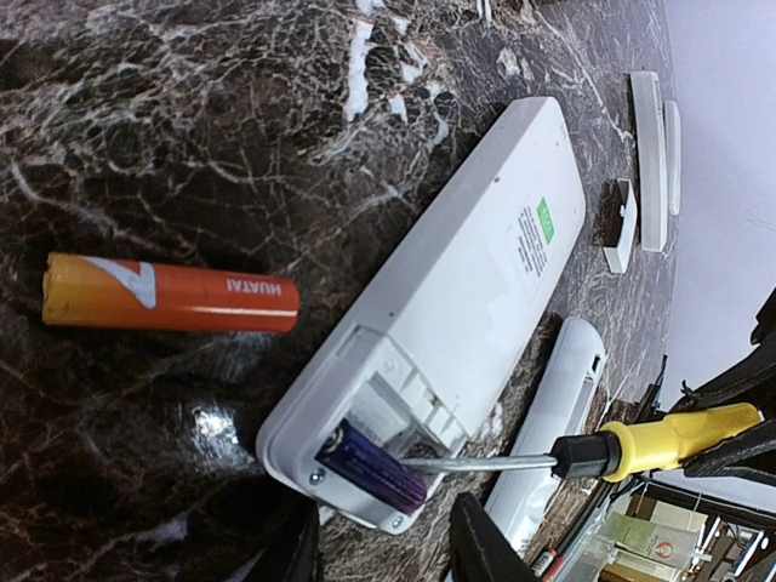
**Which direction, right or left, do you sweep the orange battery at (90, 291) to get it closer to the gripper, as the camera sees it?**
right

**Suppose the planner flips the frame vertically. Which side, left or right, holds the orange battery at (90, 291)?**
left

